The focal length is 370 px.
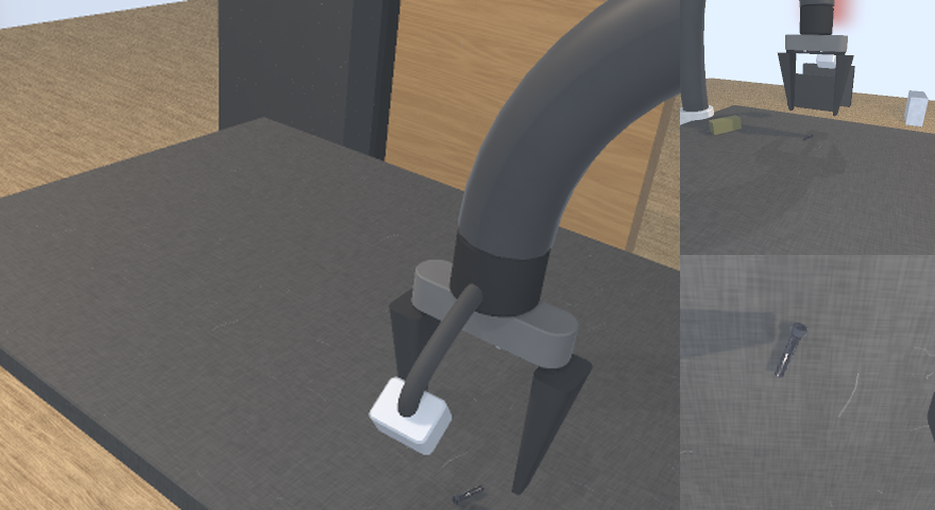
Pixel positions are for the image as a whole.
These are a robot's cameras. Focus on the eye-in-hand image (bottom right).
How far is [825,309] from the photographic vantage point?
167mm

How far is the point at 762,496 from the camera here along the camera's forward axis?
0.871 feet

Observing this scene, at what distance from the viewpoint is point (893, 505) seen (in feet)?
0.899

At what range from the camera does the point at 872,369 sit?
0.630 ft

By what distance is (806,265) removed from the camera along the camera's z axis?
0.153 m

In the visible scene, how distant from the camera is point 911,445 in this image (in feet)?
0.762

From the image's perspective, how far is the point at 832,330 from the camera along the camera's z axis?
17.5 centimetres

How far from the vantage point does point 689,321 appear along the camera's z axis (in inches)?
6.70

